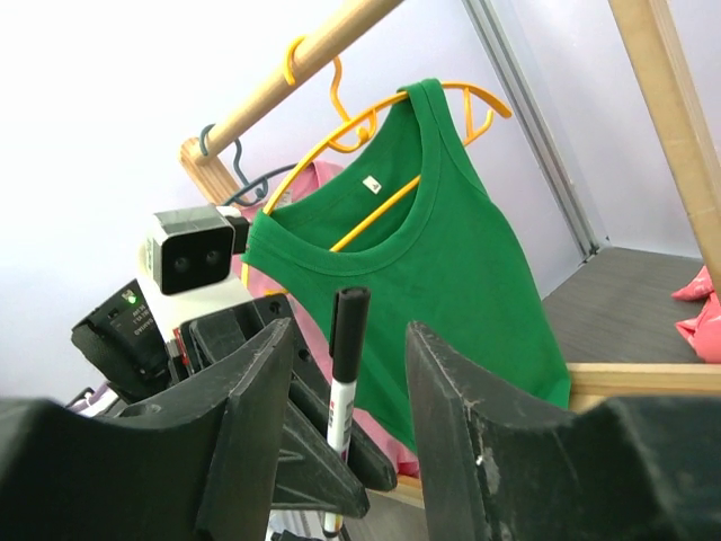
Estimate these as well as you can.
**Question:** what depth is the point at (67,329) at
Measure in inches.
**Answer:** 26.8 inches

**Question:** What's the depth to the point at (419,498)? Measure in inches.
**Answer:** 23.8 inches

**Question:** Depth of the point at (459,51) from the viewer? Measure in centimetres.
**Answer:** 78.6 centimetres

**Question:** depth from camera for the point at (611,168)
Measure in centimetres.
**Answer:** 77.7 centimetres

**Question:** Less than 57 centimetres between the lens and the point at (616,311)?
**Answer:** No

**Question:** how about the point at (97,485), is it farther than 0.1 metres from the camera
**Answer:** No

